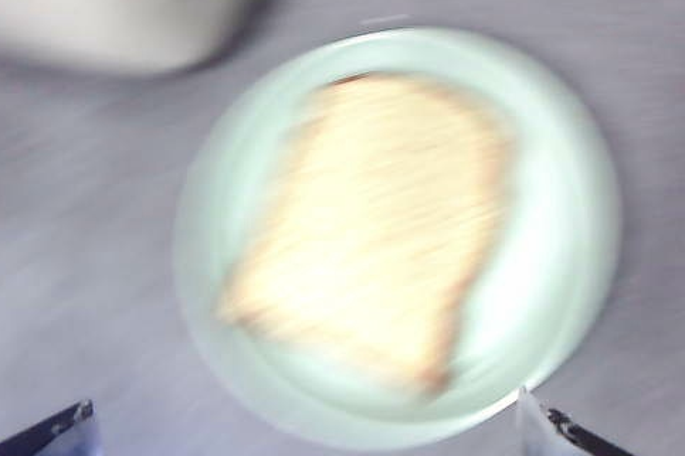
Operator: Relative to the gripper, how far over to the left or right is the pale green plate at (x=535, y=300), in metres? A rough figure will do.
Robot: right by 0.10
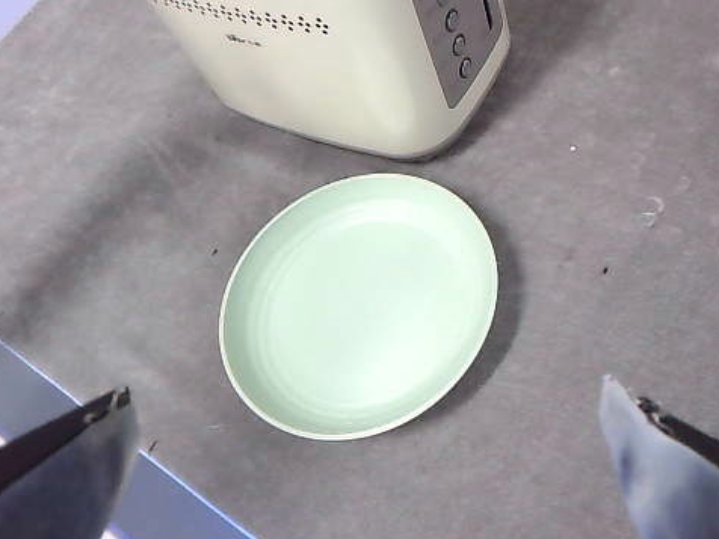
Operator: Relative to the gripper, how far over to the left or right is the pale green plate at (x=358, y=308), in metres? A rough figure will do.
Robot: left by 0.01
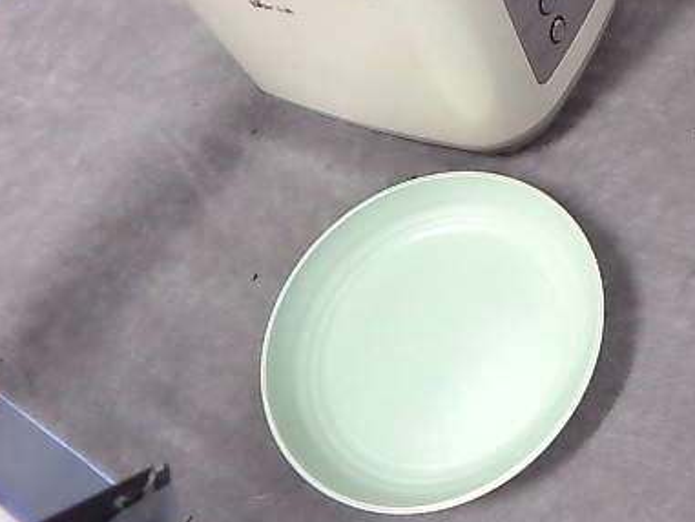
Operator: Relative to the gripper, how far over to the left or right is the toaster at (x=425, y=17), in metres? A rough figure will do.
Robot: left by 0.02
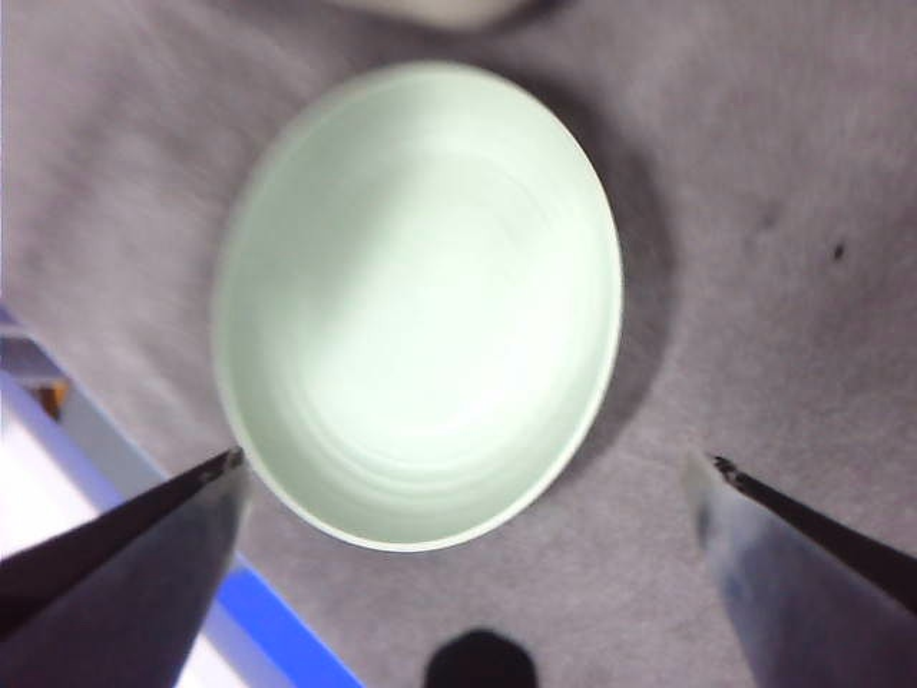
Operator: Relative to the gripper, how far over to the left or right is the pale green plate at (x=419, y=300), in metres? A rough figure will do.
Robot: left by 0.02
